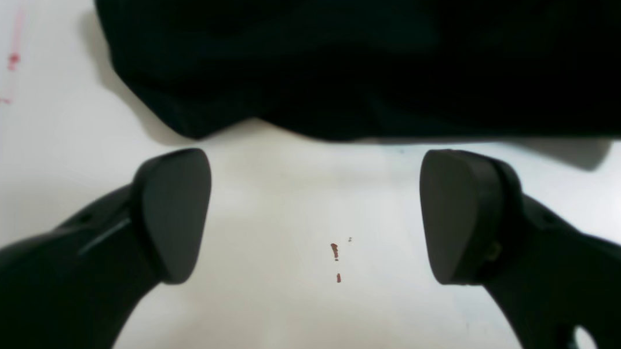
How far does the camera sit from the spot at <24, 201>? about 22.6 cm
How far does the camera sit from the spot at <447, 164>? about 8.4 cm
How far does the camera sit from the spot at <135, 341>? about 18.7 cm
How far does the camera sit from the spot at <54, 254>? about 5.7 cm
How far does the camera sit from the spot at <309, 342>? about 17.4 cm
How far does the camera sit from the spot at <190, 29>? about 21.7 cm
